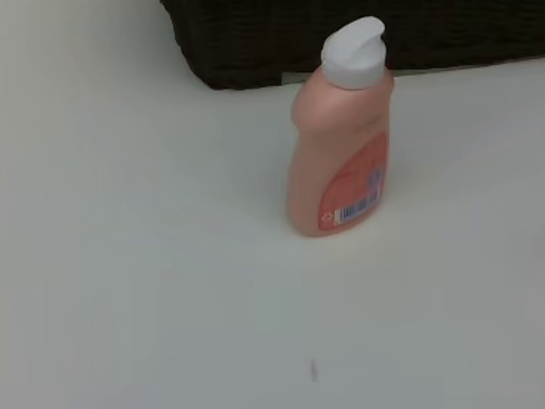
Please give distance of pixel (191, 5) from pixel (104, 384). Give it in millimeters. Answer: 199
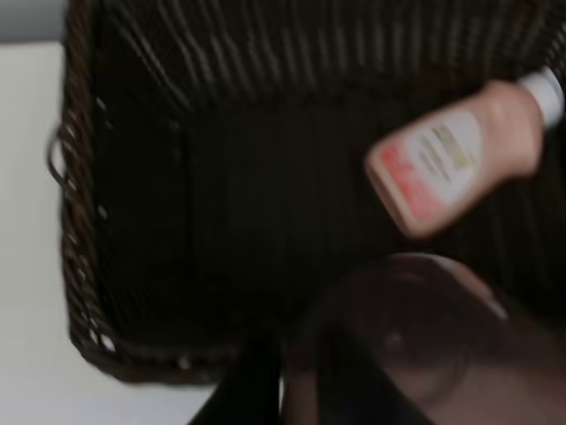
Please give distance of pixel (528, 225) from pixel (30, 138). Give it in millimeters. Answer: 301
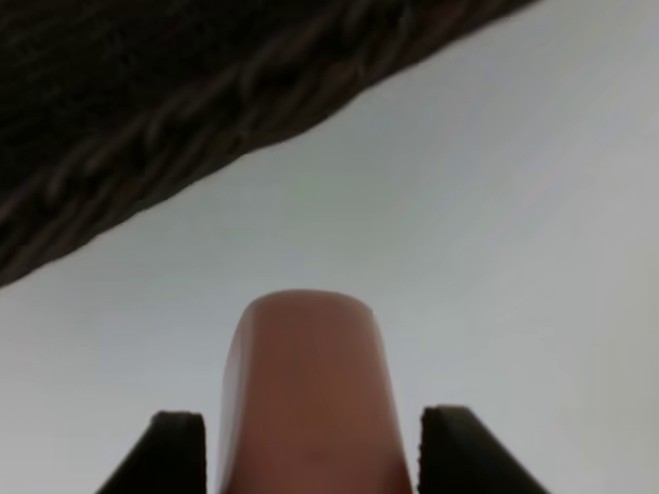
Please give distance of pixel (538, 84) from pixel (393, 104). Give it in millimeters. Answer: 34
